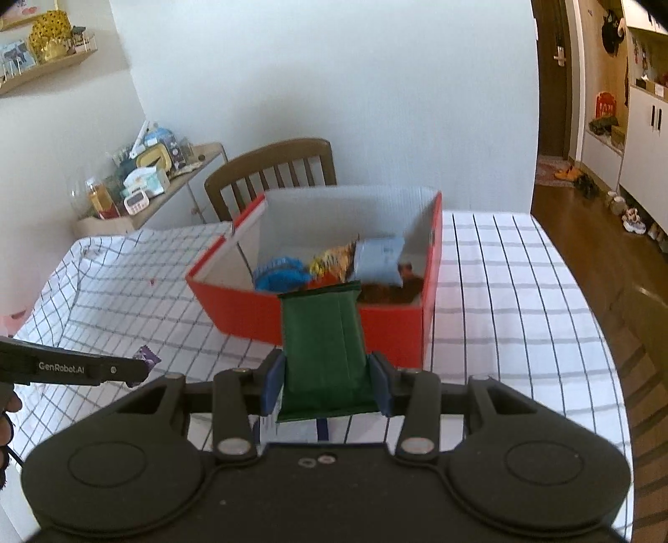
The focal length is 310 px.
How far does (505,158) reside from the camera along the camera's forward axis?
3.308 feet

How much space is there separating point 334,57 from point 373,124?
0.29m

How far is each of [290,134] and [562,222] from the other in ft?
5.84

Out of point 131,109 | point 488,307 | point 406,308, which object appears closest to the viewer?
point 406,308

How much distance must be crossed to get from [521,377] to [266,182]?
1016 mm

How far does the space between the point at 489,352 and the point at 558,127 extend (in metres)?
2.95

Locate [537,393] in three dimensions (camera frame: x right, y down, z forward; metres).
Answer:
(0.221, 0.116, 0.261)

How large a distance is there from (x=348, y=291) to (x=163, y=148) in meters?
1.22

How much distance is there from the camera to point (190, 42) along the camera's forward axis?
0.86 m

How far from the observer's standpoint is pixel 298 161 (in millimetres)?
1051

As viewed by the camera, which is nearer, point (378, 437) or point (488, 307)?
point (378, 437)

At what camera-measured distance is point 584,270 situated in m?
1.30

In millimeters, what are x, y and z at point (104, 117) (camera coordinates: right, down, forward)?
(-907, -672, 874)

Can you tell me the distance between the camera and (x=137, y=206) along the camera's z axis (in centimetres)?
82.5

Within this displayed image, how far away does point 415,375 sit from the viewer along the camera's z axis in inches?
3.79

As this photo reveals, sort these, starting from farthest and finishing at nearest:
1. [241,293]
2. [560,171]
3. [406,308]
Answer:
[560,171]
[241,293]
[406,308]

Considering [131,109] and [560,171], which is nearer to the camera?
[131,109]

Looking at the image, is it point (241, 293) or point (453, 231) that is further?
point (453, 231)

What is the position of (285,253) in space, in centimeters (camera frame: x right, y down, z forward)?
(-7.5, -5.4, 53.2)

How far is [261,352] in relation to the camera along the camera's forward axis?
0.39 metres

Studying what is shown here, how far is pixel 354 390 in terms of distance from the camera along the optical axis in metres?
0.13

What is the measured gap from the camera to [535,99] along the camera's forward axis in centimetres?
80.4

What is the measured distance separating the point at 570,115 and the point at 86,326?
3.39 m
